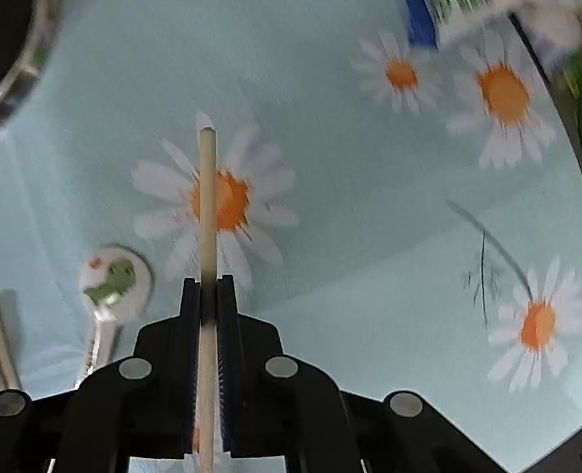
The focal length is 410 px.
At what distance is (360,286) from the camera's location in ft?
0.52

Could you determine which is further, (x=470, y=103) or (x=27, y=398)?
(x=470, y=103)

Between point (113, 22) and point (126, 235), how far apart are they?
3.79 inches

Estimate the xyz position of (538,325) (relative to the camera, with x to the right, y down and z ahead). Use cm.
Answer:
(11.9, 4.4, 16.2)

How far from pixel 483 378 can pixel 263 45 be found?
174mm

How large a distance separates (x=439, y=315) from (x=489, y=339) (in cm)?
3.0

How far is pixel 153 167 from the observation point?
0.15m

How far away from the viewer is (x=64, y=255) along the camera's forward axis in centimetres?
15.1

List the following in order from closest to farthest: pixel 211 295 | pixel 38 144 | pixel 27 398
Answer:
pixel 27 398
pixel 211 295
pixel 38 144

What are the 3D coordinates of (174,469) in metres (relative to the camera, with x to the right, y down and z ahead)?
(-0.047, 0.108, 0.157)

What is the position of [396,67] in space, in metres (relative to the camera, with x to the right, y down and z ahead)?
(0.047, -0.068, 0.154)

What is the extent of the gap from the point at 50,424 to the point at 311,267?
11.0 centimetres

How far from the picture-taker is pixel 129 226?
0.15 meters

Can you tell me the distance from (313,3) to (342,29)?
17 mm

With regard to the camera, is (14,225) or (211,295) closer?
(211,295)

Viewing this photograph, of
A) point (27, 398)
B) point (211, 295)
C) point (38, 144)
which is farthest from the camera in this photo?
point (38, 144)

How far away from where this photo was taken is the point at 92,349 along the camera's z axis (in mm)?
152

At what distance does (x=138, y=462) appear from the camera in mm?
156

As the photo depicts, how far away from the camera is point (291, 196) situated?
15.5cm

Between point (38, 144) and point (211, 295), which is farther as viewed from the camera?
point (38, 144)

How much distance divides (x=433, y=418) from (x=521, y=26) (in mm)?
177

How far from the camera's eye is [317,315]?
0.16 m

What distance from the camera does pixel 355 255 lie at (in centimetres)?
15.7
